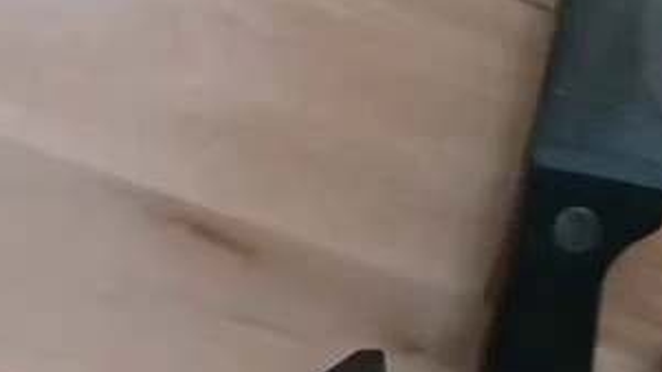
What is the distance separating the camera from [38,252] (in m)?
0.119

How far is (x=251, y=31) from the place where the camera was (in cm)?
10.1

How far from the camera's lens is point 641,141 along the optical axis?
0.274ft

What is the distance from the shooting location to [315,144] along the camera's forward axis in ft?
0.336

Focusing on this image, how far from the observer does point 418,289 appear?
0.342ft

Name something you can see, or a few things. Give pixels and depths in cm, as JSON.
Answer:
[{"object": "black-handled knife", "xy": [570, 232], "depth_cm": 8.7}]

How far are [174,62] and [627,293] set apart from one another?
0.071 metres

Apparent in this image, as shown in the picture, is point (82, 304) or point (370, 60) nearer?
point (370, 60)

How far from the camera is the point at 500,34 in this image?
92 mm

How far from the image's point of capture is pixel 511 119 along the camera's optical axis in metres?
0.094

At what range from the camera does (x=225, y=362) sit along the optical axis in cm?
11.6

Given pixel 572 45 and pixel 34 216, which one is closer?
pixel 572 45

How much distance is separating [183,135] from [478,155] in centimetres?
4.2

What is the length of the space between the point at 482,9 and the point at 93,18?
0.053 metres

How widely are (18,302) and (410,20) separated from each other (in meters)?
0.077

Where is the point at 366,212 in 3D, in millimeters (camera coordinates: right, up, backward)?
(5, -4, -103)

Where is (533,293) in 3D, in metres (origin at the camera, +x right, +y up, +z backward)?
(0.026, -0.014, -0.090)
